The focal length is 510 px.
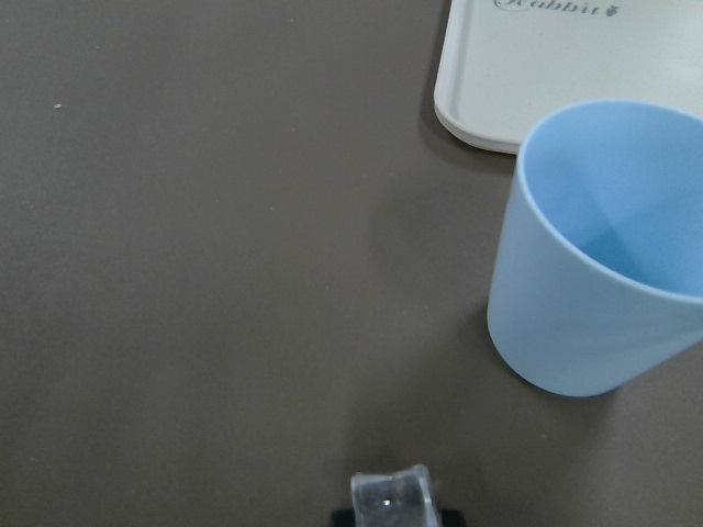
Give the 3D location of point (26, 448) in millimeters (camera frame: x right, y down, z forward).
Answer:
(-112, 64, 173)

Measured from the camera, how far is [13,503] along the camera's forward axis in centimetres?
16.3

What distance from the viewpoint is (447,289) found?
0.215 meters

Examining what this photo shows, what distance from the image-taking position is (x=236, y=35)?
33.2cm

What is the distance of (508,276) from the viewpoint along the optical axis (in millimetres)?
161

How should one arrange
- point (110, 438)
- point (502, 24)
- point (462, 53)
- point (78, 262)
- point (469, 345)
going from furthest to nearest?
point (502, 24) → point (462, 53) → point (78, 262) → point (469, 345) → point (110, 438)

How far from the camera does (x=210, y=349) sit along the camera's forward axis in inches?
7.75

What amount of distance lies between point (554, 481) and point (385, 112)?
0.664 feet

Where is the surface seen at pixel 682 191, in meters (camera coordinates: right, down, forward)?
(0.108, -0.023, 0.166)

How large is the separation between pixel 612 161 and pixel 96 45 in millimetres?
311

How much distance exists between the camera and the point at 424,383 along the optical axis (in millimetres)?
190

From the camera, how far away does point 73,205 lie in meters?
0.240

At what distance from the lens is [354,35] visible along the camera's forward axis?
33.4 centimetres

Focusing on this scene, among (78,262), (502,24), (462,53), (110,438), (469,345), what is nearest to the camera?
(110,438)

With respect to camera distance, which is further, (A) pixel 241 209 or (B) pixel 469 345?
(A) pixel 241 209

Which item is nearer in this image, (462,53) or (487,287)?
(487,287)

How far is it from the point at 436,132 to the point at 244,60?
0.429ft

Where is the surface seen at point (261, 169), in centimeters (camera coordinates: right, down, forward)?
(-4.6, -4.7, 25.7)

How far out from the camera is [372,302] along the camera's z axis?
0.211 m

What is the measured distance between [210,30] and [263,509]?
29.7 centimetres

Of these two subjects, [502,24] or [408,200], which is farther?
[502,24]

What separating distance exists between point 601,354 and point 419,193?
12.5 cm

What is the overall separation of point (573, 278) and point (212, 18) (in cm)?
31.4
